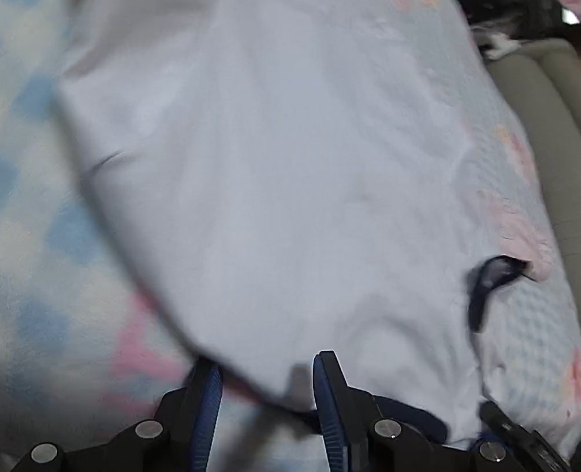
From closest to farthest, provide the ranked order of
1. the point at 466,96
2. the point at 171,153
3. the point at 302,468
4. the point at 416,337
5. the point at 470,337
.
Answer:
the point at 171,153 < the point at 302,468 < the point at 416,337 < the point at 470,337 < the point at 466,96

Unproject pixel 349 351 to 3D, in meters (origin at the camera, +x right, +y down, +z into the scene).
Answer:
(0.027, 0.052, 0.155)

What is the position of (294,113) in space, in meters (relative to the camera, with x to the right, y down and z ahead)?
(0.003, -0.060, 0.169)

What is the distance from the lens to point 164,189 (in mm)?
104

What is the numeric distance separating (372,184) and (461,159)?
0.320 metres

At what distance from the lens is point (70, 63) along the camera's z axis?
91 millimetres

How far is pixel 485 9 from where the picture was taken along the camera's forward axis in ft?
5.129

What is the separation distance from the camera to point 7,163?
7.6 cm

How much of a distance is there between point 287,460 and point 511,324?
415 millimetres

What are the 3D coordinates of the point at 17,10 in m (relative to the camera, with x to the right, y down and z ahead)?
(-0.089, -0.081, 0.076)

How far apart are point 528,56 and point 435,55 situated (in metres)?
0.946

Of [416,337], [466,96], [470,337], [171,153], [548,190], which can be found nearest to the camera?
[171,153]

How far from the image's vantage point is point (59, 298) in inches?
3.30

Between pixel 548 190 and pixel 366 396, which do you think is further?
pixel 548 190

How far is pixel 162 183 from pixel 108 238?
2.4cm

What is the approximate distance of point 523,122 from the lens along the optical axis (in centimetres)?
103.6

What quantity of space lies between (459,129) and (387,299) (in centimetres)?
41.8

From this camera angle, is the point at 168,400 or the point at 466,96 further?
the point at 466,96

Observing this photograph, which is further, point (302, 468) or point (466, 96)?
point (466, 96)

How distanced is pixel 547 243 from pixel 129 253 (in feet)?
2.156

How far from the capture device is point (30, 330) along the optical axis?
2.99 inches

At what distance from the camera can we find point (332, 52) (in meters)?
0.258

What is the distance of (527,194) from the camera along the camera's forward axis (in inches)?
26.66
